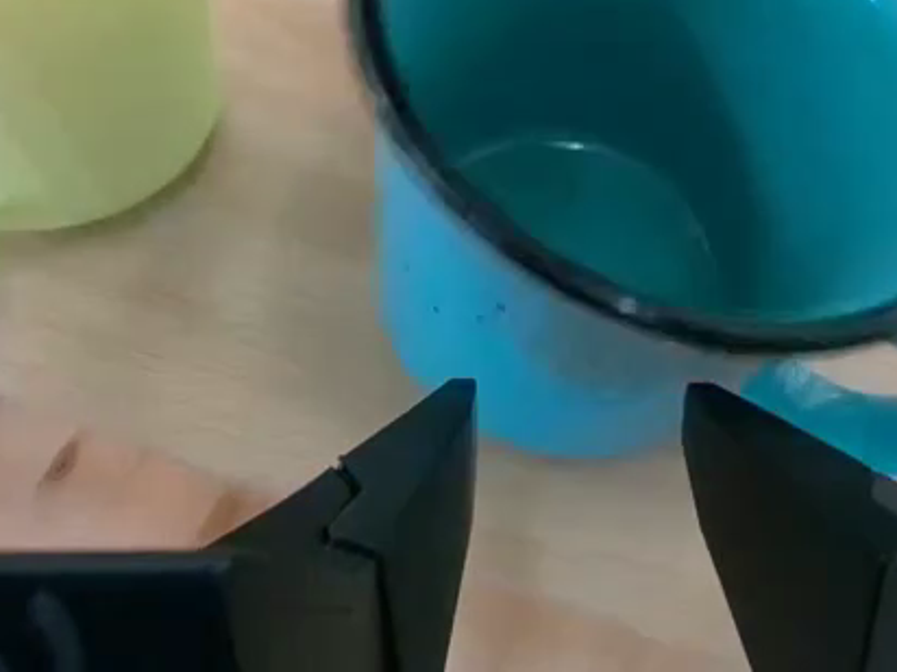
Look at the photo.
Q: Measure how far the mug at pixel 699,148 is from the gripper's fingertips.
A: ~0.09 meters
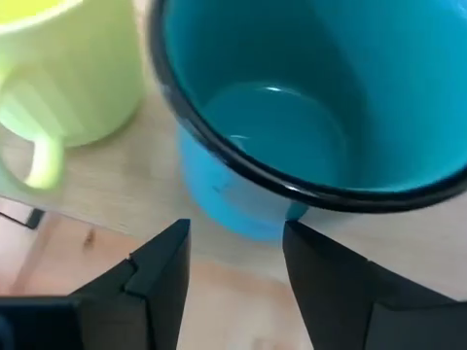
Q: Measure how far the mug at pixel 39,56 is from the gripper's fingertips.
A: ~0.09 meters
